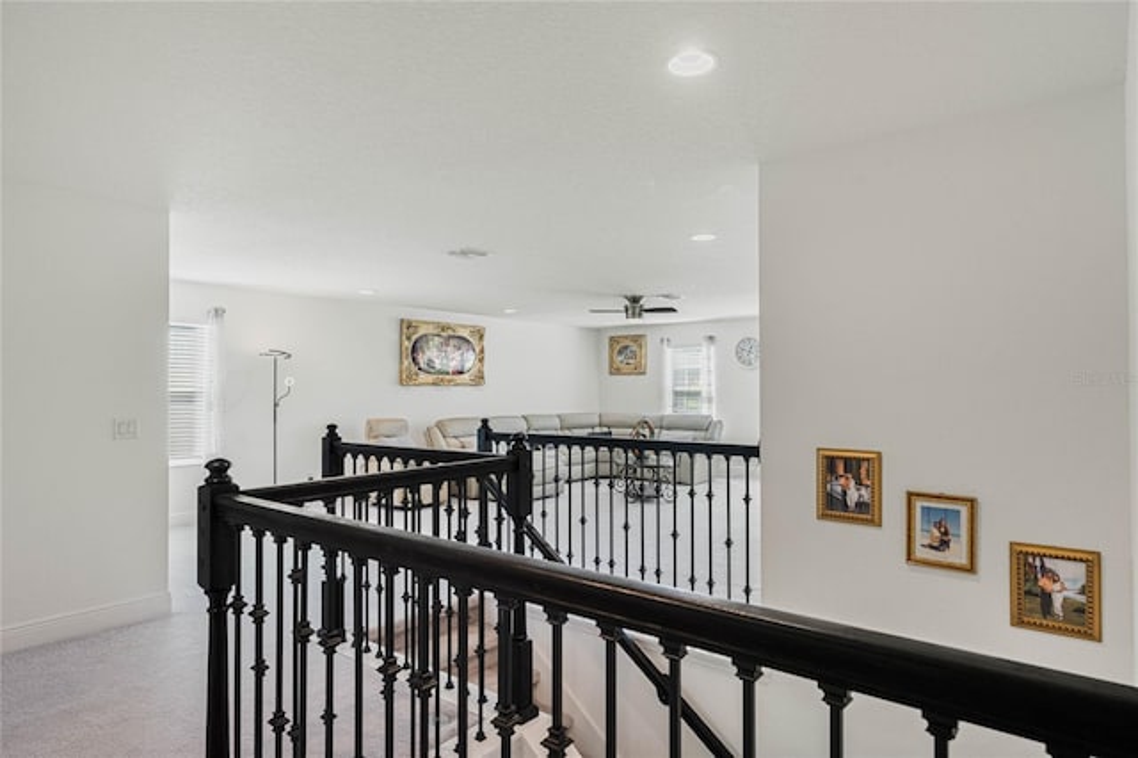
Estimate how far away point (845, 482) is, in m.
2.799
